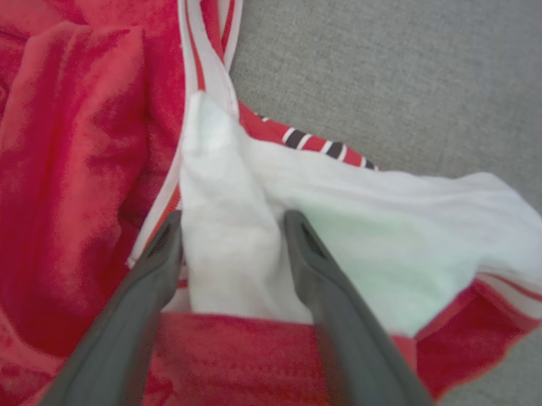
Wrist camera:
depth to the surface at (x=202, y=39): 108 millimeters
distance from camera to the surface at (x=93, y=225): 80 millimeters
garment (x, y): (x=62, y=170)
